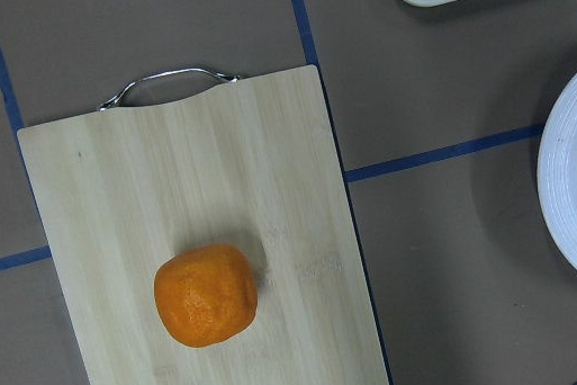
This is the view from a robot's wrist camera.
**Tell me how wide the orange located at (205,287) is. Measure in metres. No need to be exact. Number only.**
0.07

